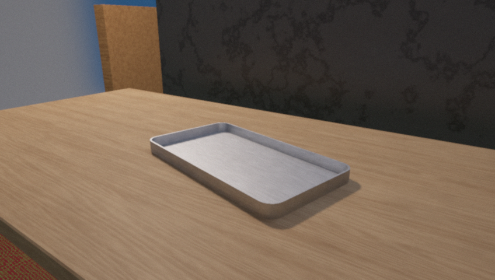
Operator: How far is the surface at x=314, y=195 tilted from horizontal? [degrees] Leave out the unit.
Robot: 90
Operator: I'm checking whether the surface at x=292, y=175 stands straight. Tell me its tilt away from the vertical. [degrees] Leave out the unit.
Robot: 90
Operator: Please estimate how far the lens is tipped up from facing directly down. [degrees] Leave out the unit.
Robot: 71
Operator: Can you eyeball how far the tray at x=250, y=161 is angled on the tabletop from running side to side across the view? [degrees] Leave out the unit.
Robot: 49
